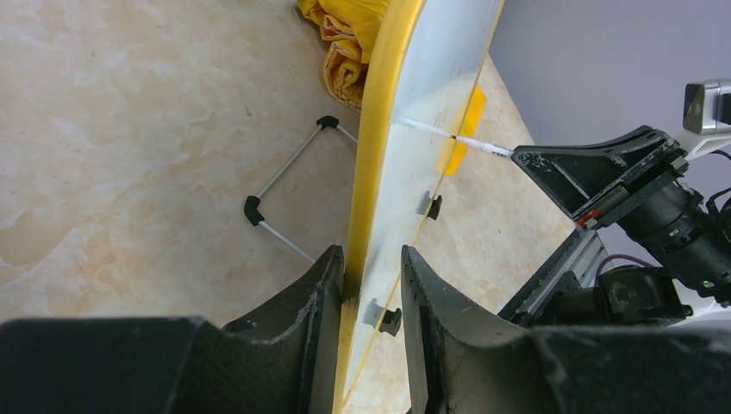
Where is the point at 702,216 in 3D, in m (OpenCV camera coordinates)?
(0.284, 0.009, 0.316)

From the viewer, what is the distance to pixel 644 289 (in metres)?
0.458

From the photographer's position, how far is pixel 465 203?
20.47 inches

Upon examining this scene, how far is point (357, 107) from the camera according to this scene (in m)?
0.429

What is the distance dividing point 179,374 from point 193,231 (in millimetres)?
271

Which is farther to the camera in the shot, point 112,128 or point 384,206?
point 112,128

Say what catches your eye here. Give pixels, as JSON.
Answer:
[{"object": "whiteboard", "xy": [414, 181]}]

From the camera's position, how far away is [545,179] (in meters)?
0.351

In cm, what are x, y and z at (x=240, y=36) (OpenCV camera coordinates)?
(-13.0, -16.9, 36.8)

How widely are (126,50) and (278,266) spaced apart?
20.8 cm

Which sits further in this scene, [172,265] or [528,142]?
[528,142]

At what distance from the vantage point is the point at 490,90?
2.327ft

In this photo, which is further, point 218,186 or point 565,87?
point 565,87

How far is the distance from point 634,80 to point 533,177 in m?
0.503

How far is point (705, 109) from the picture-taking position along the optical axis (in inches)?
11.64

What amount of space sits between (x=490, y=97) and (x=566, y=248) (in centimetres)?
31.4

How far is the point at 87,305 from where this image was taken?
0.221 meters

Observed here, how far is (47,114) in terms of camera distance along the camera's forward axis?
0.793ft
